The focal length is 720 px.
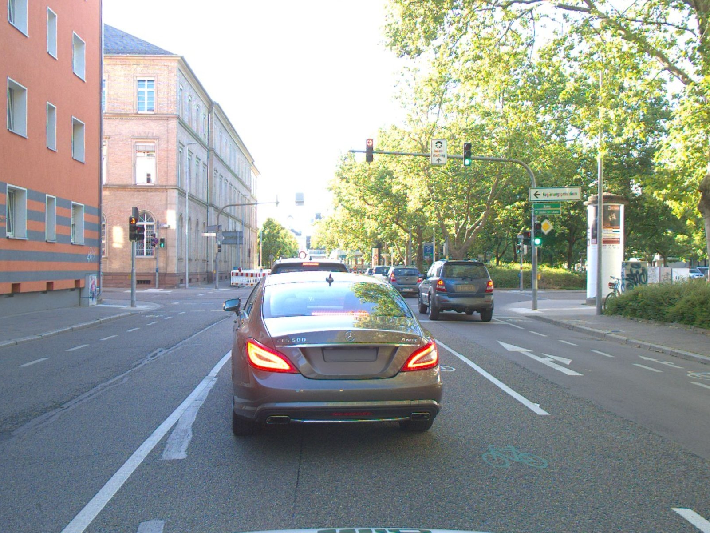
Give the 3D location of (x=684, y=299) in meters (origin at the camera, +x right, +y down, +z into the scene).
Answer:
(8.19, 0.79, 18.03)

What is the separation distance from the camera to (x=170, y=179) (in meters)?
43.8

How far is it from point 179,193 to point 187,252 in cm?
359

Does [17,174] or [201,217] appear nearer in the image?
[17,174]

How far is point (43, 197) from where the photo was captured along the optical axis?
2141 cm

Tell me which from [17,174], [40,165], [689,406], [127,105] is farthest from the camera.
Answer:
[127,105]

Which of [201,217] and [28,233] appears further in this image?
[201,217]

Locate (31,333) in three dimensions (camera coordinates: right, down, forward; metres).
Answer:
(-7.18, 1.42, 15.74)

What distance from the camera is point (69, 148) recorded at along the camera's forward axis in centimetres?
2362

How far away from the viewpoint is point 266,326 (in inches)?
228

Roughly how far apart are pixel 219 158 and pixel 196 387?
173 feet

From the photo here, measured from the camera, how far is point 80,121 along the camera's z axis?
80.9ft

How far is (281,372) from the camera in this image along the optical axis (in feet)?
18.4

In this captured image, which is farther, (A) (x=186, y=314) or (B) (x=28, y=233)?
(A) (x=186, y=314)

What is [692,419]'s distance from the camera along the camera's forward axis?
301 inches

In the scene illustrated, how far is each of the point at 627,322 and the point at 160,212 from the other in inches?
1232

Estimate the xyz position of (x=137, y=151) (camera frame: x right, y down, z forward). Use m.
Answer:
(-13.44, -6.74, 43.89)

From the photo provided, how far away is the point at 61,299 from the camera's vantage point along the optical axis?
2338 cm

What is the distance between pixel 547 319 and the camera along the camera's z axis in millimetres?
22254

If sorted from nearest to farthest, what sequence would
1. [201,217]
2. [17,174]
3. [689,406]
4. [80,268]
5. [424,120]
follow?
1. [689,406]
2. [17,174]
3. [80,268]
4. [424,120]
5. [201,217]

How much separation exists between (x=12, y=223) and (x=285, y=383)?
17.2m

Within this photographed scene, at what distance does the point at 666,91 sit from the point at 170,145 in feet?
104

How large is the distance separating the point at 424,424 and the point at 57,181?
19.6 m
